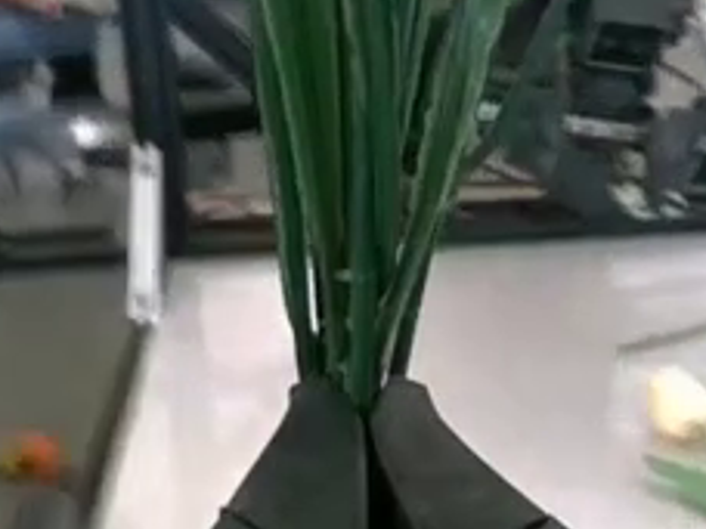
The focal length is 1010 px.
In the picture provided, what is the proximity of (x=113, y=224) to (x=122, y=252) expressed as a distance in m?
0.06

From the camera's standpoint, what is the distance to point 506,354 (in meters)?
0.71

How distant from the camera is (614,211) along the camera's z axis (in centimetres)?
88.4

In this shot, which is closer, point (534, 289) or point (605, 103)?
point (605, 103)

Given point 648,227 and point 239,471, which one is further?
point 648,227

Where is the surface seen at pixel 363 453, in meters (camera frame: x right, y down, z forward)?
(0.001, 0.016, 0.087)

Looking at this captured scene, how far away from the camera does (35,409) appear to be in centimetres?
65.7

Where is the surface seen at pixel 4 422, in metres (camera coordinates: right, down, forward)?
(-0.231, 0.105, 0.644)

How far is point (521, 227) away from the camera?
0.88m

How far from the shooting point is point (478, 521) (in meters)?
0.07

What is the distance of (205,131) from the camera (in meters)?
1.12

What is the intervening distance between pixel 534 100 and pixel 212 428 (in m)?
0.29

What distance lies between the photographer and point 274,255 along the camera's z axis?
2.872 ft

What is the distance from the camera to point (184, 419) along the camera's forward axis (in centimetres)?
63.6

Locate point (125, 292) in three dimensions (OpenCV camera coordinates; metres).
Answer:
(-0.188, 0.023, 0.810)

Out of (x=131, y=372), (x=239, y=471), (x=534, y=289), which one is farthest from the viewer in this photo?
(x=534, y=289)

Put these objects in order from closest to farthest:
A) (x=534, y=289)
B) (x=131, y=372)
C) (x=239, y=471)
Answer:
1. (x=239, y=471)
2. (x=131, y=372)
3. (x=534, y=289)

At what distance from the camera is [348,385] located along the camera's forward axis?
0.334 feet

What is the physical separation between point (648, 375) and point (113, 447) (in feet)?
1.15

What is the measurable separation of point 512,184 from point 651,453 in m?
0.42

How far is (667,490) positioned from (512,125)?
0.821 ft

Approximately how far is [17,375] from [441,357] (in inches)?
11.91
